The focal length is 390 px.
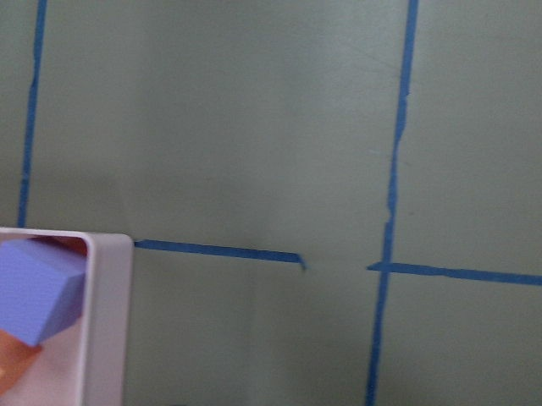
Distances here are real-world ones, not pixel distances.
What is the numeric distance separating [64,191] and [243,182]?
196mm

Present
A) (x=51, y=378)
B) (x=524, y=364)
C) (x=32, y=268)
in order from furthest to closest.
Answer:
1. (x=51, y=378)
2. (x=524, y=364)
3. (x=32, y=268)

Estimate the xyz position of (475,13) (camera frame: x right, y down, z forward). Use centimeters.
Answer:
(21.1, -19.5, 40.4)

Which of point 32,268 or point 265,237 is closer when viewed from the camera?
point 32,268

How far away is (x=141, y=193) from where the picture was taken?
0.421 metres

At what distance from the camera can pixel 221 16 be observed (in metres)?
0.420

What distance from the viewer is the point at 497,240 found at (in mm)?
398

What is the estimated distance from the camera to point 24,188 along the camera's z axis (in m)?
0.429

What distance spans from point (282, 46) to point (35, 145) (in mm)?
289

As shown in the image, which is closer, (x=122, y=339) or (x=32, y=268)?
(x=32, y=268)

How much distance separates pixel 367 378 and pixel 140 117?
0.365m

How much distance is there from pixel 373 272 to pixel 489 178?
0.152m

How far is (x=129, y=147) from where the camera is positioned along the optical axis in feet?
1.389

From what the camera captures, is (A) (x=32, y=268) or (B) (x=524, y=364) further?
(B) (x=524, y=364)

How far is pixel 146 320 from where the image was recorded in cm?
41.7

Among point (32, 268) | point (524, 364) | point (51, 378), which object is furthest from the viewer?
point (51, 378)

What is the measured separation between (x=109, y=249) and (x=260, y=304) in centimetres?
16.0

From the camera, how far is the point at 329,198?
40.9cm

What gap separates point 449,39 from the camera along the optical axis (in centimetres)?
40.5

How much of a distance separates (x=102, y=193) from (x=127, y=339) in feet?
0.523

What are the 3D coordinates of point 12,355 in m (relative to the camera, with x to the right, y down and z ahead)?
(-0.256, 0.152, 0.384)

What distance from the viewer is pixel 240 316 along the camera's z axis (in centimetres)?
41.2

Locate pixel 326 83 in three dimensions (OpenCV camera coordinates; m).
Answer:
(0.057, -0.125, 0.412)
